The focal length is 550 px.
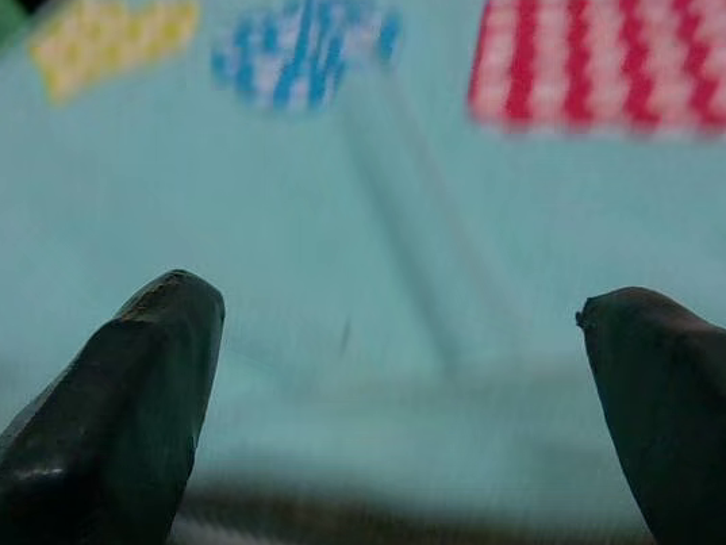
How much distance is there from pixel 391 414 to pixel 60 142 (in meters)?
0.245

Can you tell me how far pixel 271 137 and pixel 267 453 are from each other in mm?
161

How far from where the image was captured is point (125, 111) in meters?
0.308

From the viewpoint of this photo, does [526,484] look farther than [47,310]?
No

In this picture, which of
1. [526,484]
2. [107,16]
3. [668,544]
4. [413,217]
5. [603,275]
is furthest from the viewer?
[107,16]

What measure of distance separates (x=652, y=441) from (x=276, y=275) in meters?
0.154

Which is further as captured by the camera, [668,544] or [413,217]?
[413,217]

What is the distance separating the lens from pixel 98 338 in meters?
0.073

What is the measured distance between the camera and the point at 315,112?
0.278m

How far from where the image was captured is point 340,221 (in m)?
0.225

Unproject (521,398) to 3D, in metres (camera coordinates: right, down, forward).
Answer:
(0.049, 0.039, 0.170)

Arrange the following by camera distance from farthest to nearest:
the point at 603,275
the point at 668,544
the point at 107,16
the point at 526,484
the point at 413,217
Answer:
the point at 107,16 > the point at 413,217 > the point at 603,275 > the point at 526,484 > the point at 668,544

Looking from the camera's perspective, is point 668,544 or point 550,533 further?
point 550,533

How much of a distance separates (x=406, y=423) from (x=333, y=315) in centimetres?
4.6

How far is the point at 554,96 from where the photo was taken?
25.8 cm

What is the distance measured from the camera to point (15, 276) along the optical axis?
9.35 inches

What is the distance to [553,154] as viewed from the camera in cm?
23.4

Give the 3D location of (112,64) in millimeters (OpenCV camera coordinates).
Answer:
(-156, -130, 344)

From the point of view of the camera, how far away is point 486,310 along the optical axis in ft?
0.610

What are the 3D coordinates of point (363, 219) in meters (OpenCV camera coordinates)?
(0.000, -0.021, 0.223)

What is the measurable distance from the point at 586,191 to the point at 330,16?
0.204 meters

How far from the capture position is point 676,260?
194mm

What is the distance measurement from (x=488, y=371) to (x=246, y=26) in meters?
0.277
